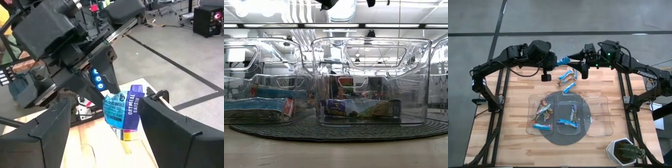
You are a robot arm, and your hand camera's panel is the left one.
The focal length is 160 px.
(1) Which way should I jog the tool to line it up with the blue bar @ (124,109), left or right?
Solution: Right, judging by the image.
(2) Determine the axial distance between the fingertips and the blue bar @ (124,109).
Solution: 0.7 centimetres in the pointing direction.
